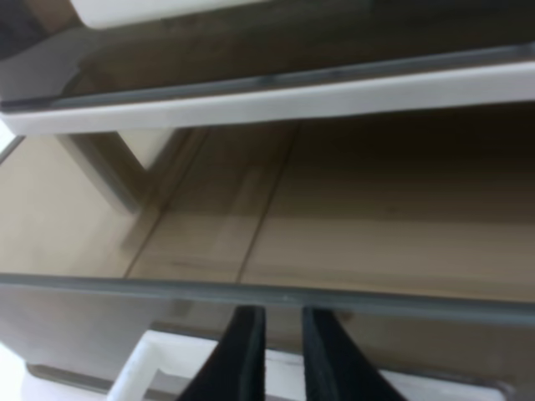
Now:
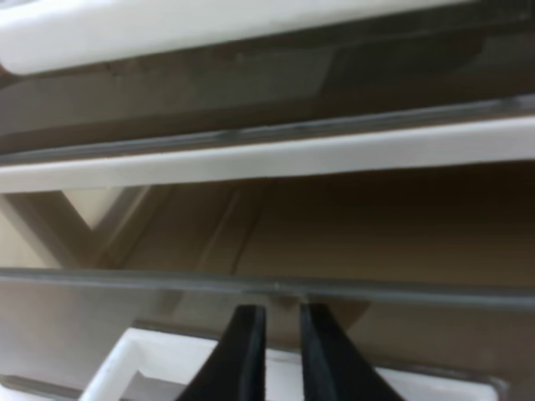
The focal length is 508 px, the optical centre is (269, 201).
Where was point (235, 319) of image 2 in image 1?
on the gripper
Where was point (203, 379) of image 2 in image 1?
on the gripper
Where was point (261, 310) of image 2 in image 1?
on the gripper
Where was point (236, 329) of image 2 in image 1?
on the gripper
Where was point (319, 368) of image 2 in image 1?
on the gripper
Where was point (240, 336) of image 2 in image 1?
on the gripper
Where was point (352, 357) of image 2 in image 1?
on the gripper
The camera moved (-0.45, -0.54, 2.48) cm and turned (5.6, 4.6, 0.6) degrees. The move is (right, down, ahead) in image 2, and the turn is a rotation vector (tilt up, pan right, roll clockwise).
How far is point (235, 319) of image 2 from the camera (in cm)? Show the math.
In image 1: it moves with the camera, so can't triangulate
Depth ~ 10.7 cm
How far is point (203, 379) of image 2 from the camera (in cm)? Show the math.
In image 1: it moves with the camera, so can't triangulate
Depth ~ 8.5 cm
